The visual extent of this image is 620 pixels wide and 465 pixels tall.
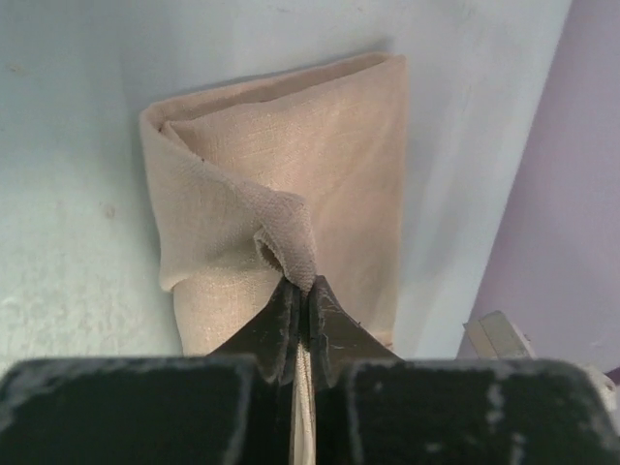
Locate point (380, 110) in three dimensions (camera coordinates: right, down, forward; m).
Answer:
(0.039, -0.068, 0.232)

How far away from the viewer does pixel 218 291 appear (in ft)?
0.544

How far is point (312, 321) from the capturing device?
101mm

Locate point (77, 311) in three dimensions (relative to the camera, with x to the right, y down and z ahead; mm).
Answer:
(-88, 30, 156)

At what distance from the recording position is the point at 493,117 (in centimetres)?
42.2

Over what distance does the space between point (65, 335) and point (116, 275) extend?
28 mm

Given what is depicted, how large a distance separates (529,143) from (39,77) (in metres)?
0.619

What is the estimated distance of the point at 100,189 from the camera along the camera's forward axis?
14.8 centimetres

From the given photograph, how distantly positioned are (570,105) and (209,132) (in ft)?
1.853

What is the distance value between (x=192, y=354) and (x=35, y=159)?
0.356 ft

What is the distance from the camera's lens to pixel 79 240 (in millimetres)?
148

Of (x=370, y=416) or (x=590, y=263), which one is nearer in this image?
(x=370, y=416)

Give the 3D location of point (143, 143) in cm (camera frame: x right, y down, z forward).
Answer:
(-5.9, -3.1, 14.8)

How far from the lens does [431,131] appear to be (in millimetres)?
328

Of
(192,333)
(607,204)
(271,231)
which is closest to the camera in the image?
(271,231)

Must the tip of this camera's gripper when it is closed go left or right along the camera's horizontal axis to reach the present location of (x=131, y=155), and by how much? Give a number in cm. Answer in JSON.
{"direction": "left", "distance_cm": 6.4}

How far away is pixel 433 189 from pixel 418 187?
3.1 cm

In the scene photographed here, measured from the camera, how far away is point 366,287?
0.306m

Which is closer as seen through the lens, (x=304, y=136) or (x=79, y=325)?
(x=79, y=325)

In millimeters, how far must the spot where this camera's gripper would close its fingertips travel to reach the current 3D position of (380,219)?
142

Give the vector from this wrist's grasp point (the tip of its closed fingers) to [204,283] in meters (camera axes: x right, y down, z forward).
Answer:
(-0.041, 0.002, 0.016)

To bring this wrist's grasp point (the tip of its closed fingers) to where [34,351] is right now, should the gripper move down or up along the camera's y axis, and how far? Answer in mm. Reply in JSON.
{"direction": "down", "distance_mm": 24}

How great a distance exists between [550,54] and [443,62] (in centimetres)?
29.0

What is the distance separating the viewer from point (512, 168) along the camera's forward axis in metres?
0.544

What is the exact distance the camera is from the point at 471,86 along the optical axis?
35.6 cm

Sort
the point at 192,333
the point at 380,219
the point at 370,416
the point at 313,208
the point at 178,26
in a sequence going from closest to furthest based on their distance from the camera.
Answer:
1. the point at 370,416
2. the point at 178,26
3. the point at 192,333
4. the point at 313,208
5. the point at 380,219
